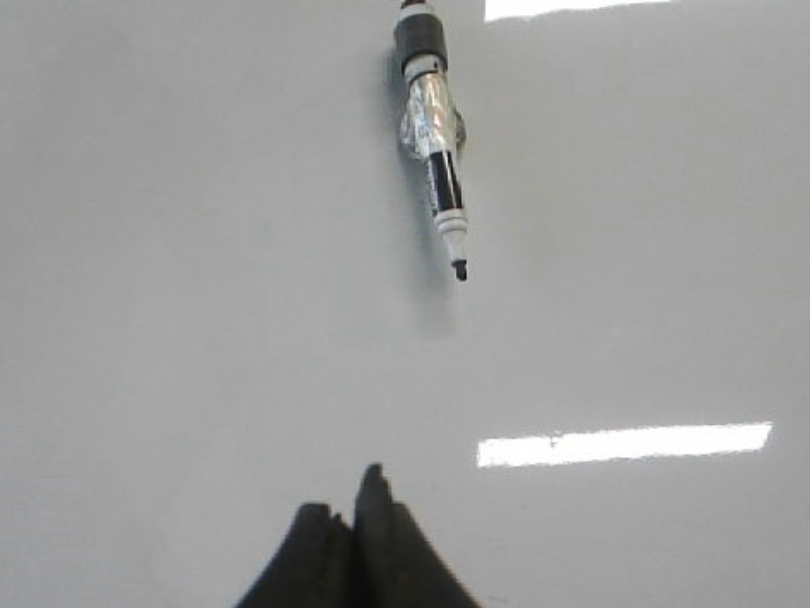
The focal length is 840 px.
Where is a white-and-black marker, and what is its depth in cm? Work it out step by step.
Position in the image: (433, 128)
Endpoints: (404, 142), (463, 138)
Span in pixels = √((463 − 404)² + (142 − 138)²) = 59 px
Physical span ≈ 2.7 cm
Distance = focal length × physical span ÷ span in pixels = 840 × 2.7 ÷ 59 = 38.4 cm
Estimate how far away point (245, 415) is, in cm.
38.1
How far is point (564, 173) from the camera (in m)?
0.39
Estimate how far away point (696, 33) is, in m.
0.40
